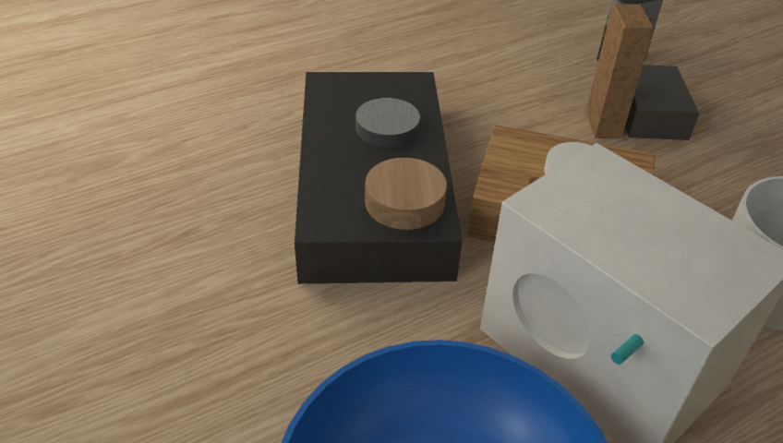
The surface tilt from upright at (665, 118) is 0 degrees.
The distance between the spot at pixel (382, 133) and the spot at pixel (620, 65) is 17.1 cm.
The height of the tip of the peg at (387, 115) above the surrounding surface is 1.0 cm.
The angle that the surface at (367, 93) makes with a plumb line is 90 degrees.
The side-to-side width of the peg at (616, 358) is 0.6 cm.
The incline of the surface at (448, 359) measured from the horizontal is 68 degrees.
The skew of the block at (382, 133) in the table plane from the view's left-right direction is 87 degrees.
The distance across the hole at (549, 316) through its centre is 4.7 cm.
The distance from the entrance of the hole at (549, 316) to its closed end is 0.4 cm.
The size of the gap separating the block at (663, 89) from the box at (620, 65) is 0.5 cm.
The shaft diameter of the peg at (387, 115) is 4.2 cm.
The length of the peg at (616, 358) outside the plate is 1.5 cm.
